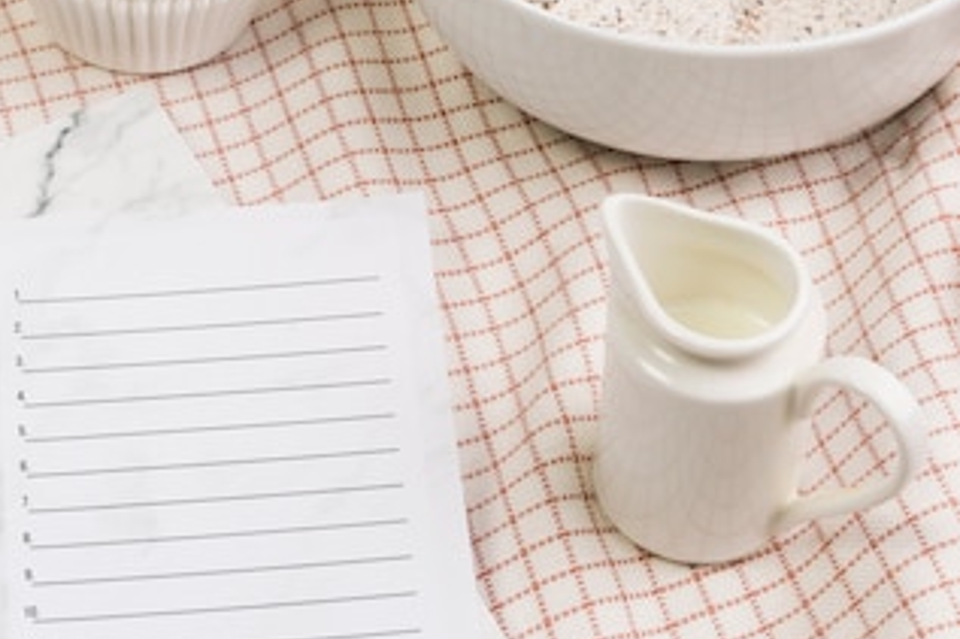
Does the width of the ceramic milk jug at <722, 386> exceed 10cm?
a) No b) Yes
a

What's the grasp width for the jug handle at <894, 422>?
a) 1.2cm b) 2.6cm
b

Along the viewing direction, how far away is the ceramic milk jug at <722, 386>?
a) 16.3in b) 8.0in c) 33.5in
c

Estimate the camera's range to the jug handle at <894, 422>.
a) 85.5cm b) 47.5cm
a

